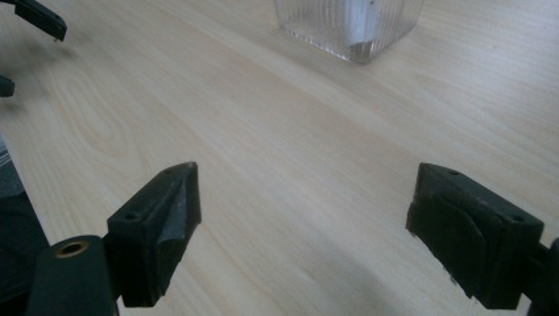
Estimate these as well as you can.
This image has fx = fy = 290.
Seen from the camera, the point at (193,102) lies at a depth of 22.5 cm.
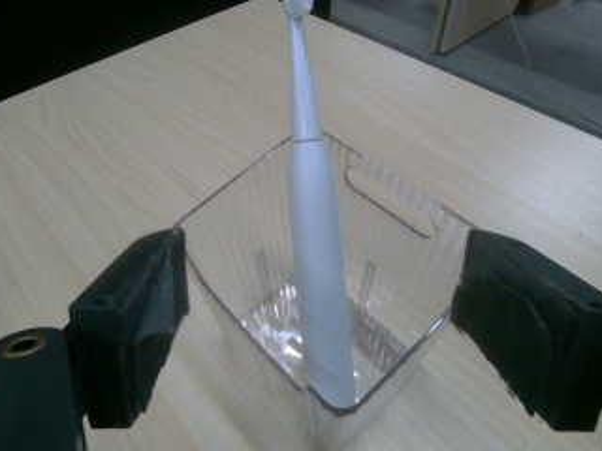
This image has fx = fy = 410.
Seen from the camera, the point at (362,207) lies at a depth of 21.0 cm.
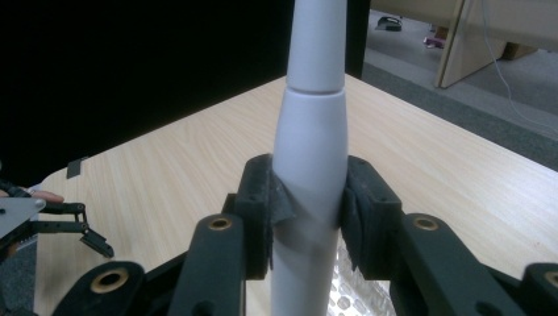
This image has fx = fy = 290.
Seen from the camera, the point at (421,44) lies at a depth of 198.1 cm.
